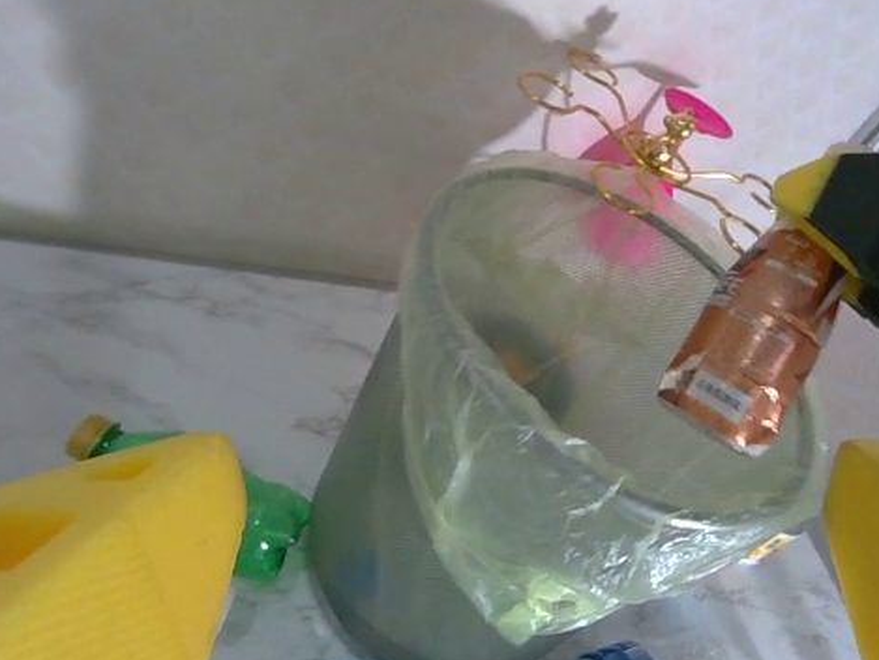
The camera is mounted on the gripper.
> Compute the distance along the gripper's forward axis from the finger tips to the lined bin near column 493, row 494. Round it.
roughly 16 cm
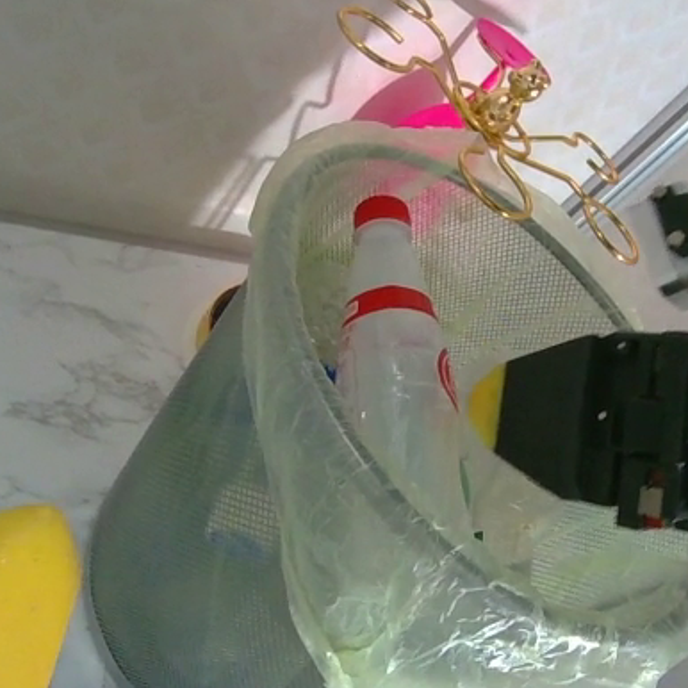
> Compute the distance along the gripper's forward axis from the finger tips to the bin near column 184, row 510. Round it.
roughly 17 cm
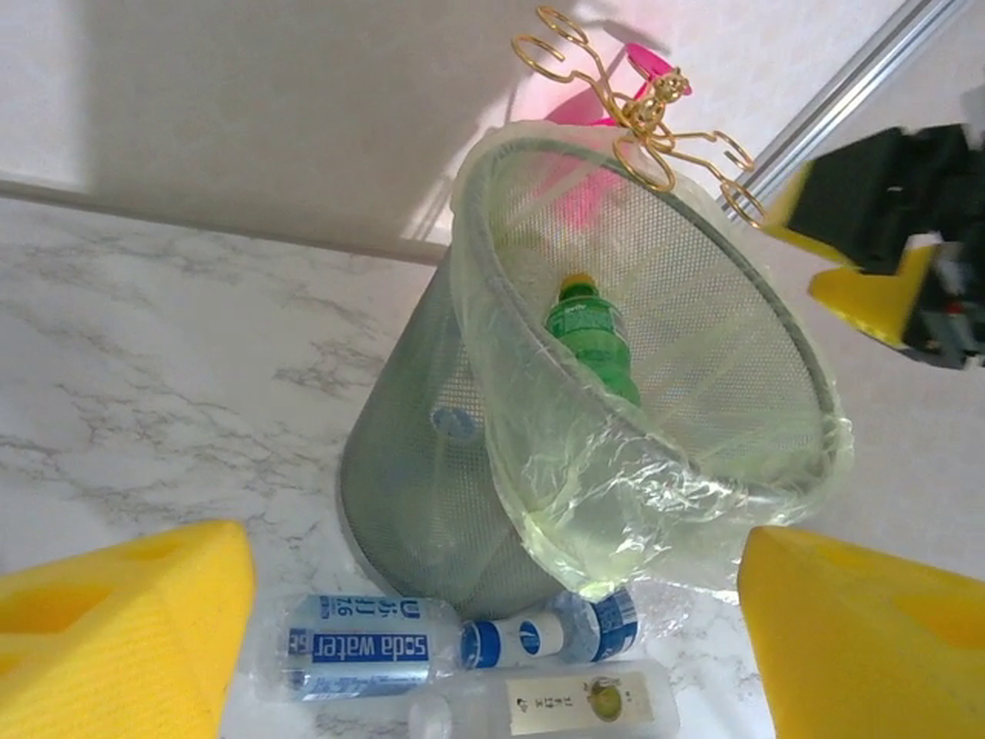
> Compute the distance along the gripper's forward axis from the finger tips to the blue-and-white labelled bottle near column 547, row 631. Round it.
roughly 23 cm
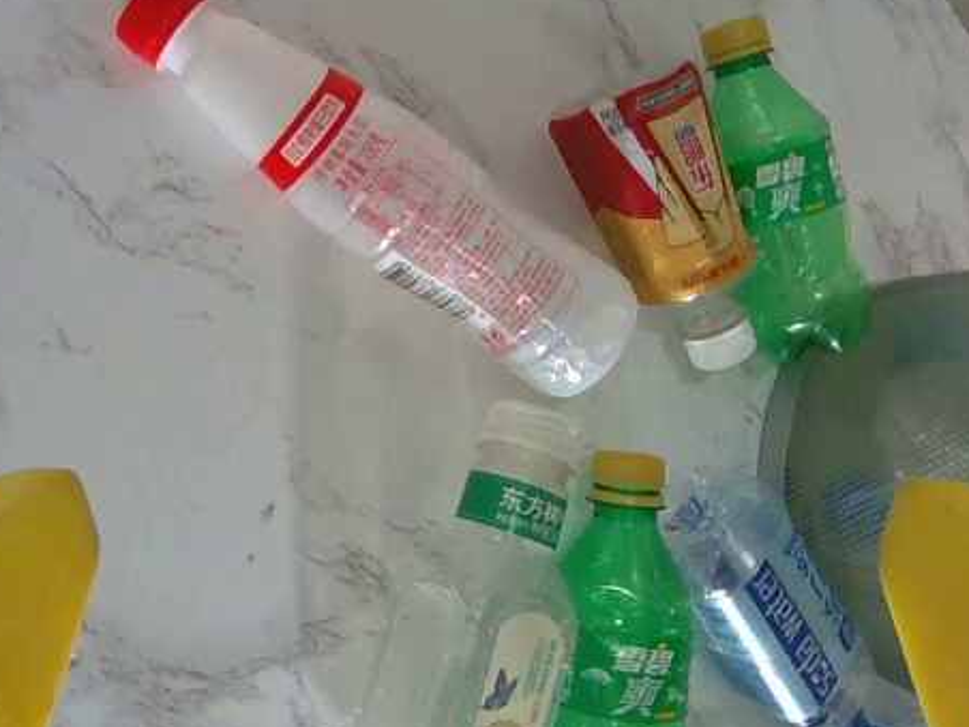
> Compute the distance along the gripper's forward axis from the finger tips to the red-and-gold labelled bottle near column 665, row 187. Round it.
roughly 24 cm
